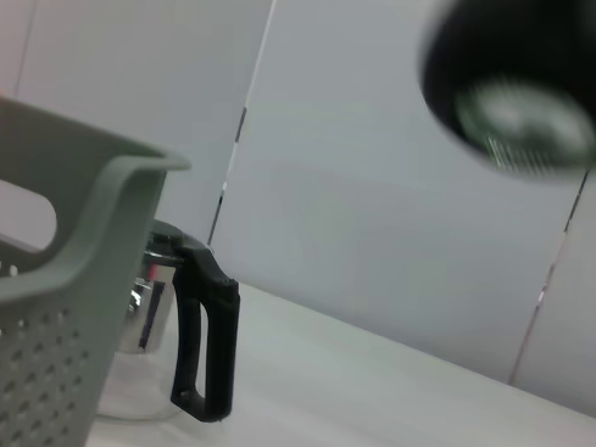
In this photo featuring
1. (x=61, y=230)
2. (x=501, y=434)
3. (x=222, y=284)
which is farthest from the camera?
(x=501, y=434)

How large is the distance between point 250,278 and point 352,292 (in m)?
0.13

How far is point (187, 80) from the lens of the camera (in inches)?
29.87

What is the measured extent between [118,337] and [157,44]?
0.46 meters

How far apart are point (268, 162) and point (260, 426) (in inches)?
16.65

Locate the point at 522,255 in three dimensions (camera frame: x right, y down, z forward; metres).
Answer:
(0.248, 0.035, 0.829)

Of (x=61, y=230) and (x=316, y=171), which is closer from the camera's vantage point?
(x=61, y=230)

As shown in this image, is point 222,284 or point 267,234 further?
point 267,234

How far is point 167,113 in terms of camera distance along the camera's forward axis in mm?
742

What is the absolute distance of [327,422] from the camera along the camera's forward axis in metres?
0.57

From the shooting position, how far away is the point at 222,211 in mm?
908

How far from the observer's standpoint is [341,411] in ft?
1.98

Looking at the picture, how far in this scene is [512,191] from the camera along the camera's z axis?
0.83m

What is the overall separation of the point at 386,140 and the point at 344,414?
1.193ft

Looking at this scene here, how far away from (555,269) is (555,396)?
0.14 m

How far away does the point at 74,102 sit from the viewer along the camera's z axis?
1.987 ft

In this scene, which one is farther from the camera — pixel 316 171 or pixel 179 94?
pixel 316 171

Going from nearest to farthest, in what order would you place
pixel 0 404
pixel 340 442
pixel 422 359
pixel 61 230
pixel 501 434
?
1. pixel 0 404
2. pixel 61 230
3. pixel 340 442
4. pixel 501 434
5. pixel 422 359

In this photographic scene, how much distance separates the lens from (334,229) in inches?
34.56

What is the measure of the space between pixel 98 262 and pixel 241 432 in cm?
29.8

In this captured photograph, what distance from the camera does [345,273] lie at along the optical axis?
2.884 feet

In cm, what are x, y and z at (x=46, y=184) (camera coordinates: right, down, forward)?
(-10.9, -1.7, 32.4)

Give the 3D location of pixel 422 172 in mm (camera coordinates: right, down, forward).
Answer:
(141, -58, 848)
